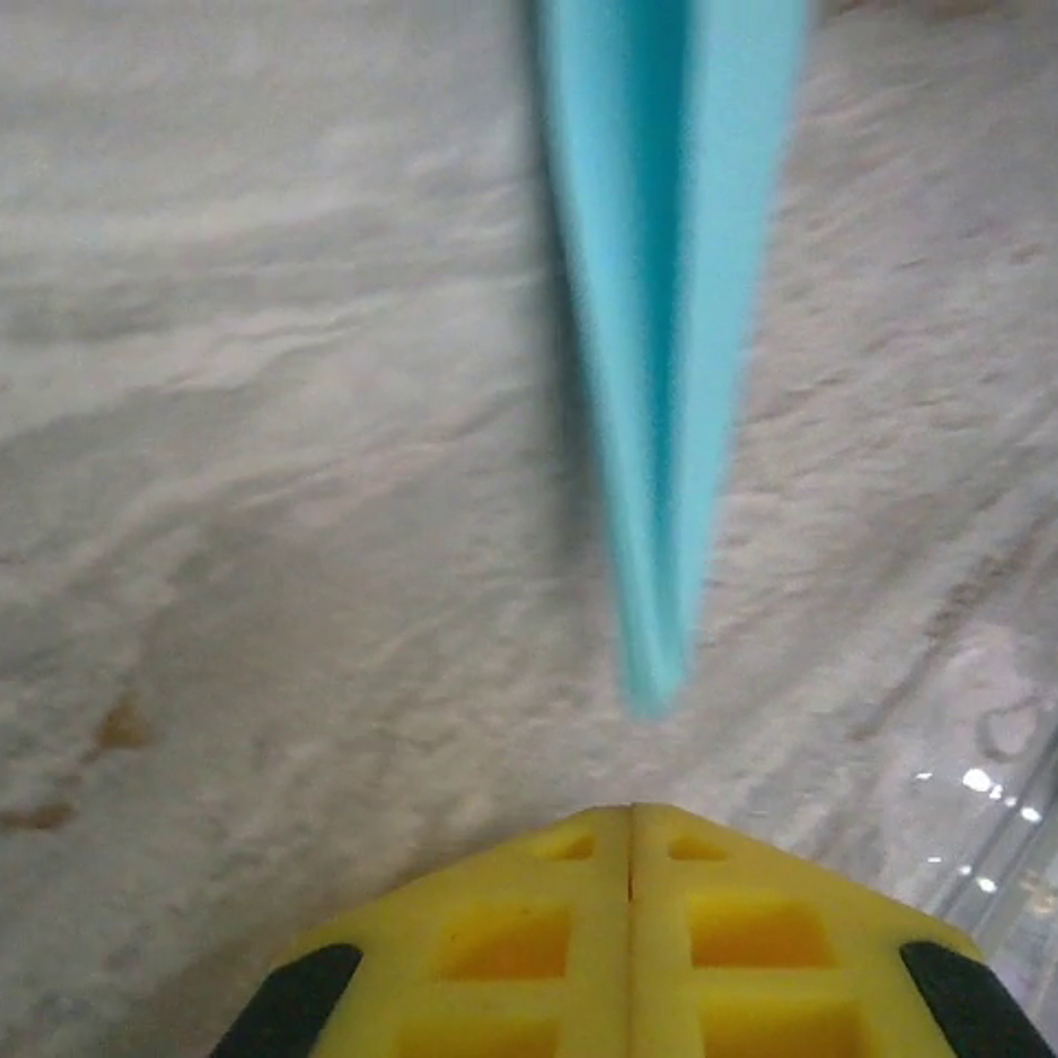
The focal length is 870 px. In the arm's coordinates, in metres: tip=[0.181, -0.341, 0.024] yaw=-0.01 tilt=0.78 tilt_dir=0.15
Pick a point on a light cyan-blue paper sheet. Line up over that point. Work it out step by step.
Light cyan-blue paper sheet: pixel (668, 89)
Going straight down, the gripper lands at: (553, 806)
Gap right in the picture: about 0.004 m
Gap up in the picture: about 0.074 m
Picture right, in the arm's axes = (cos(yaw), sin(yaw)) = (cos(-0.01), sin(-0.01)) = (1.000, -0.010)
Picture up, in the arm's axes = (-sin(yaw), cos(yaw)) = (0.010, 1.000)
Move = gap right * picture right + gap up * picture up = 0.004 * (1.000, -0.010) + 0.074 * (0.010, 1.000) = (0.005, 0.074) m
Goal = tip + move = (0.181, -0.341) + (0.005, 0.074) = (0.186, -0.267) m
Length of the move = sqrt(0.005^2 + 0.074^2) = 0.074 m
Lined up before moving (within 0.02 m)? 0.074 >= 0.02, so no
